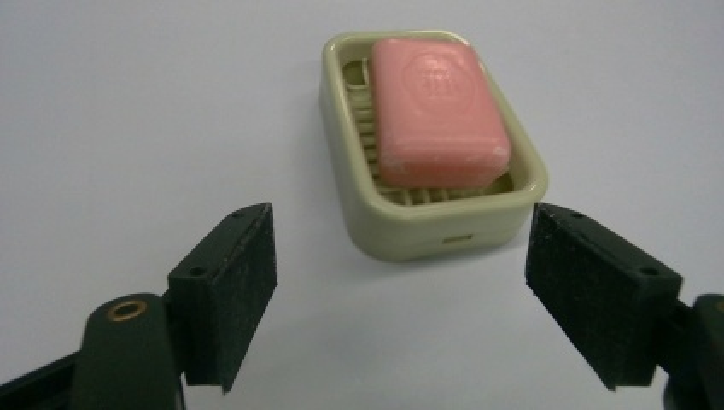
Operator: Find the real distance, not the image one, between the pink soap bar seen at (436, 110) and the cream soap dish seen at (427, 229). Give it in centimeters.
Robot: 5.0cm
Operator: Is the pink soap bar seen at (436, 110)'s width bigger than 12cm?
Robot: no
